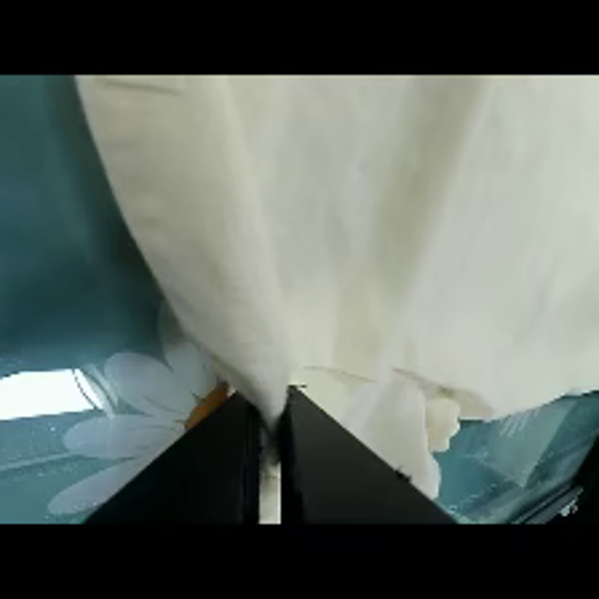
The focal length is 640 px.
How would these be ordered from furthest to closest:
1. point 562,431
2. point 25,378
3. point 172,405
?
point 562,431 > point 172,405 > point 25,378

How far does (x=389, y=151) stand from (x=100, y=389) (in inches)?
4.63

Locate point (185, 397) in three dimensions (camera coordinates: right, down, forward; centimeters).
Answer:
(-2.8, 2.6, 19.2)

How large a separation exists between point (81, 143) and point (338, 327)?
0.124 metres

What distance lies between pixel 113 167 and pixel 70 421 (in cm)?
6.6

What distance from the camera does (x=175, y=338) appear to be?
17.7cm

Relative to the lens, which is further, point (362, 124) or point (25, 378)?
point (362, 124)

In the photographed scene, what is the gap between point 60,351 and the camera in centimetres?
15.3

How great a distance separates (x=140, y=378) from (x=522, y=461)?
442mm

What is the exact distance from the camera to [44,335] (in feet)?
0.484

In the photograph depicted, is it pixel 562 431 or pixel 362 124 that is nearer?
pixel 362 124

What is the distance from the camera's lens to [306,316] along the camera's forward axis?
0.217 meters

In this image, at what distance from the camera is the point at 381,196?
8.59 inches

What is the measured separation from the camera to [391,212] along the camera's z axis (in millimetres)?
224

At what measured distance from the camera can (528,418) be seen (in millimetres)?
481

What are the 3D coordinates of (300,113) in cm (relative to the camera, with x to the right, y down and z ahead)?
(0.6, -5.4, 17.6)

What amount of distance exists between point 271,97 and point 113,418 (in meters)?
0.096

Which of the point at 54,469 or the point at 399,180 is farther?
the point at 399,180

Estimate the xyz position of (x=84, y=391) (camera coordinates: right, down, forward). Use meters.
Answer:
(-0.050, 0.021, 0.163)

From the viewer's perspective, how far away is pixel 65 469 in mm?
171

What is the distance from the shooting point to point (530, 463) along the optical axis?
555 millimetres

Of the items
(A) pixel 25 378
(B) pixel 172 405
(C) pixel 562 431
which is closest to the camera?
(A) pixel 25 378

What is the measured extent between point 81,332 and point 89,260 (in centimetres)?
1.9
